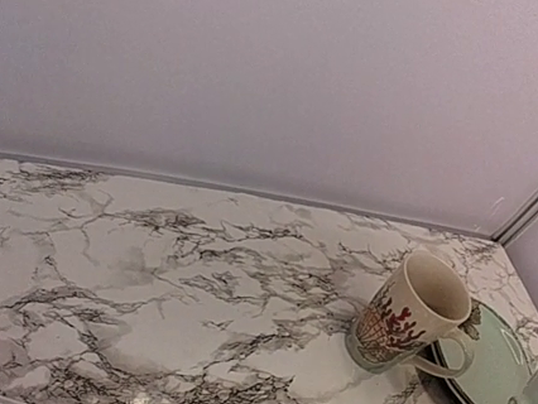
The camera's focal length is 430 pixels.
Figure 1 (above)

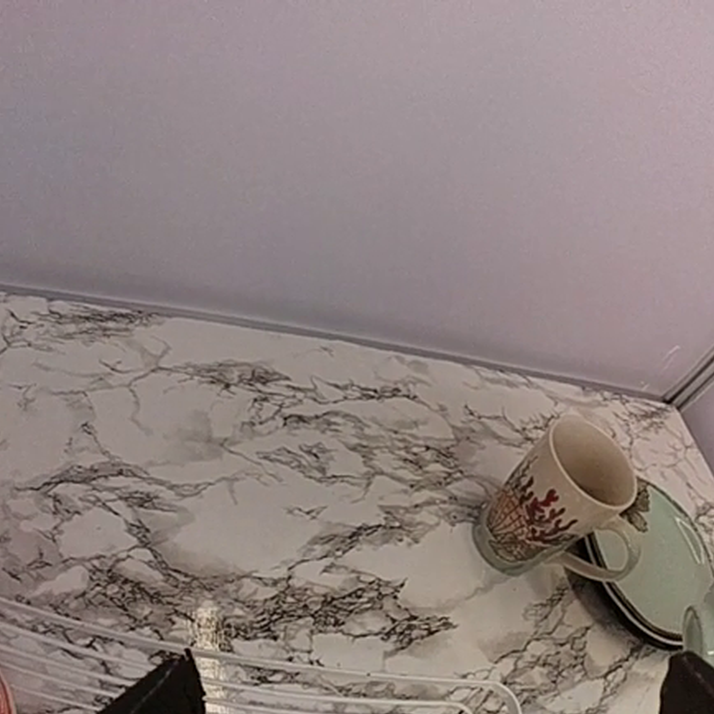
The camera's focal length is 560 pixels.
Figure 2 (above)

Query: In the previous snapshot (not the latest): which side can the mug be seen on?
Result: right
